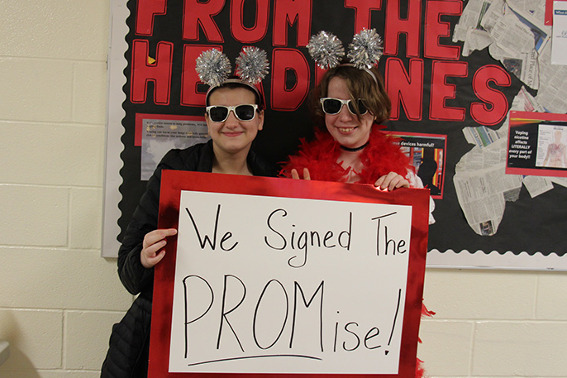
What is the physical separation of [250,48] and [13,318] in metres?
1.19

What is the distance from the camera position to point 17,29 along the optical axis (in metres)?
1.30

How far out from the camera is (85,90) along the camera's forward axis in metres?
1.31

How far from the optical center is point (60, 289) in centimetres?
136

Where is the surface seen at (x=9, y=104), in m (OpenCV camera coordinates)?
(-0.89, -0.28, 1.31)

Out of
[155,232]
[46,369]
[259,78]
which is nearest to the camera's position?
[155,232]

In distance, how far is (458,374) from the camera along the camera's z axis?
1.41 m

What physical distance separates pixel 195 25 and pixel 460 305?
1.33 metres

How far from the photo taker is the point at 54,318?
1.36 m

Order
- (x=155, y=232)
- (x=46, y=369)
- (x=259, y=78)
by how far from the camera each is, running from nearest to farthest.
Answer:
(x=155, y=232) < (x=259, y=78) < (x=46, y=369)

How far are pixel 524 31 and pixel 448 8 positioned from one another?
0.92 ft

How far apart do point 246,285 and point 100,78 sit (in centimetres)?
87

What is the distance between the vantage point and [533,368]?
141 centimetres

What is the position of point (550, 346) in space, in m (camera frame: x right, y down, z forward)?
(0.97, 0.57, 1.40)

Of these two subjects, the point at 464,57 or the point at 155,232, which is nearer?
the point at 155,232

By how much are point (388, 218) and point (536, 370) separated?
3.24 ft

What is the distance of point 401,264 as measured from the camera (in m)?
0.97

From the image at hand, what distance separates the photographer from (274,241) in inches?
37.5

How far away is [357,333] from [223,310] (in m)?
0.33

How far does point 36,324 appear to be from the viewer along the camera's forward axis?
1368mm

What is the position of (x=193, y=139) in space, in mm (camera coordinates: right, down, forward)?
(-296, -165, 1311)

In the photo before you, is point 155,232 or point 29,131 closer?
point 155,232
